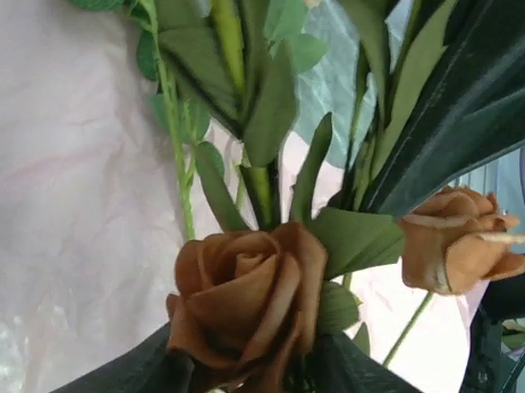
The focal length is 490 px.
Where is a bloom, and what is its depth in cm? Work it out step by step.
Position in the image: (457, 255)
Endpoints: (461, 187), (467, 289)
Size in the image = √((467 − 461)² + (289 − 187)²) = 102 px
Physical size ≈ 3.7 cm
Distance from the camera = focal length × physical size ÷ size in the image = 490 × 3.7 ÷ 102 = 17.8 cm
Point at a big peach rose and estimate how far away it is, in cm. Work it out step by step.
Position in the image: (244, 306)
Endpoints: (169, 339), (316, 315)
Size in the image = √((316 − 169)² + (339 − 315)²) = 149 px
Physical size ≈ 3.6 cm
Distance from the camera = focal length × physical size ÷ size in the image = 490 × 3.6 ÷ 149 = 11.8 cm
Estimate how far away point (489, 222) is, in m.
0.17
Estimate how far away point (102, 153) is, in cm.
29.3
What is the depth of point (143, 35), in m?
0.31
